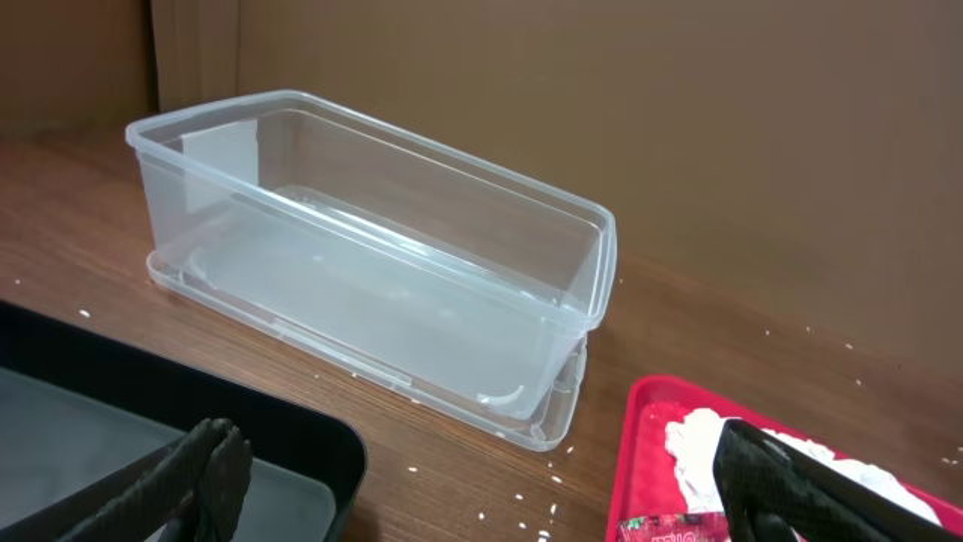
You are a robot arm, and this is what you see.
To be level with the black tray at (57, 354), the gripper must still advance 13.6 centimeters.
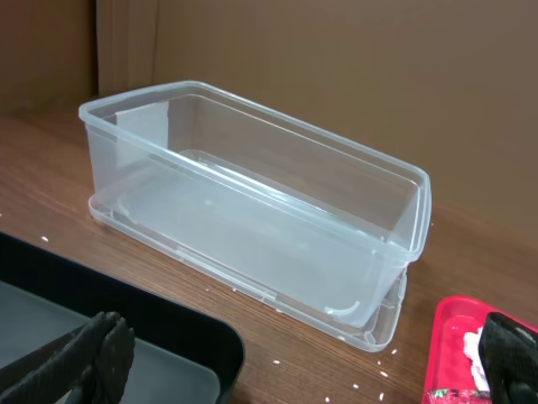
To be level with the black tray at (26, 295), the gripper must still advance 14.0 centimeters.
